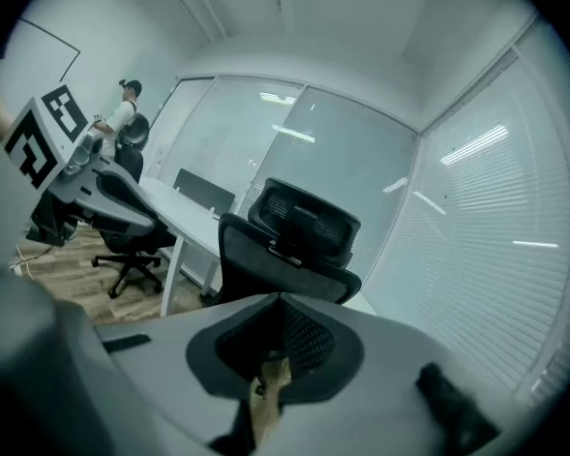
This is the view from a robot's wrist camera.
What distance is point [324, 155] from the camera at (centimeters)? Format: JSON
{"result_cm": 117.4}
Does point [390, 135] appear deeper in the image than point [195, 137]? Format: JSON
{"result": false}
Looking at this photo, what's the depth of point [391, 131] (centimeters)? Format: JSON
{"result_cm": 107.9}
